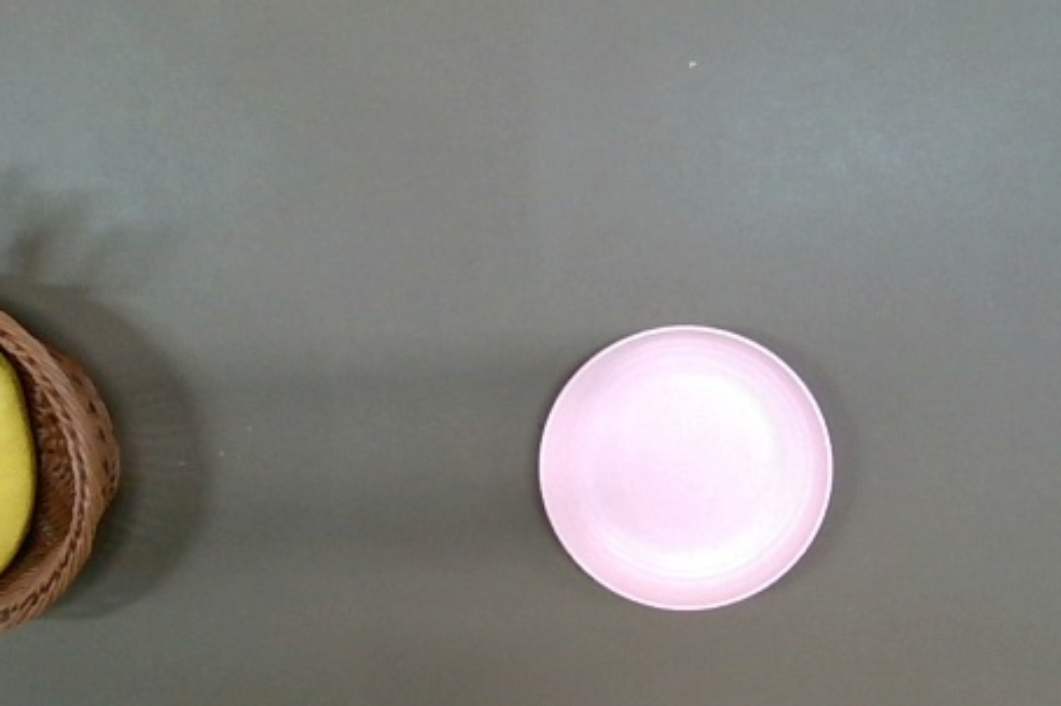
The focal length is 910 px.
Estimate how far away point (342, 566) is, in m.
0.658
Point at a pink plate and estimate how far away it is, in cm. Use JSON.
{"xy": [685, 464], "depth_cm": 61.7}
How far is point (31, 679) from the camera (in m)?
0.688
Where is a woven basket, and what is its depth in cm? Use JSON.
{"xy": [73, 440], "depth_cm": 57.4}
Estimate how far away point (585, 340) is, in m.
0.617
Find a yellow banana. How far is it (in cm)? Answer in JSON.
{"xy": [1, 438], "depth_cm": 59.6}
